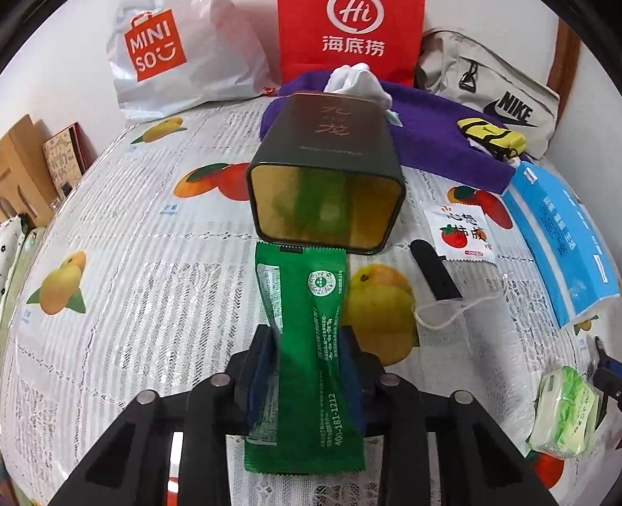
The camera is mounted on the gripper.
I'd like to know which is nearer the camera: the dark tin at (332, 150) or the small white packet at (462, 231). the dark tin
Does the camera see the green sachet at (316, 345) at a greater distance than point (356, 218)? no
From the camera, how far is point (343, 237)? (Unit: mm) 148 millimetres
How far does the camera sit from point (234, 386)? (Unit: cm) 7.1 centimetres
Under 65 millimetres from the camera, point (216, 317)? no
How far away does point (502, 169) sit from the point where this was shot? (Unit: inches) 7.7 inches
